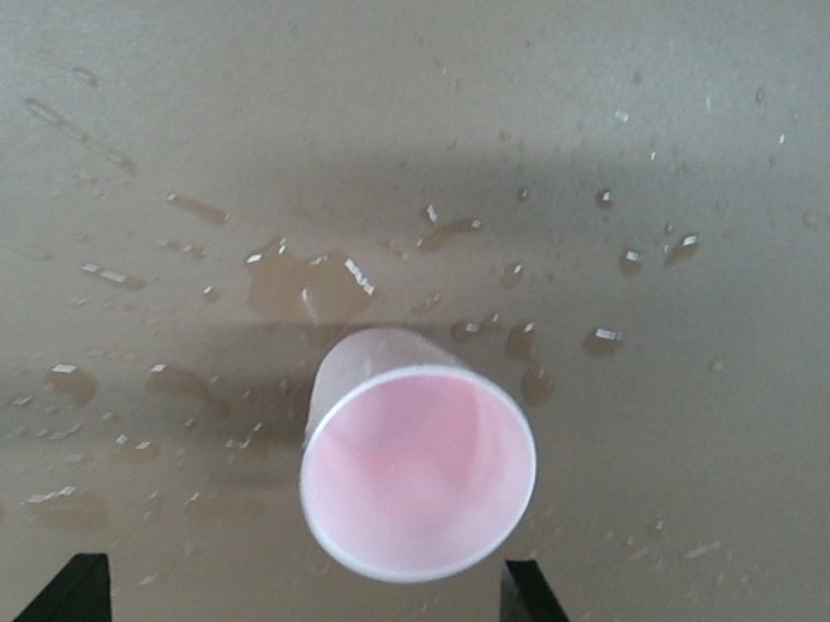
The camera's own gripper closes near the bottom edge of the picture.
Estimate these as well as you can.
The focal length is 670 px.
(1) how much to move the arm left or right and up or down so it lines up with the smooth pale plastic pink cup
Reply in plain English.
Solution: 2.5 centimetres to the right and 2.0 centimetres up, then it's aligned.
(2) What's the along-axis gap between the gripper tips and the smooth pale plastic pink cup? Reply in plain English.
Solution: Approx. 13.1 centimetres.
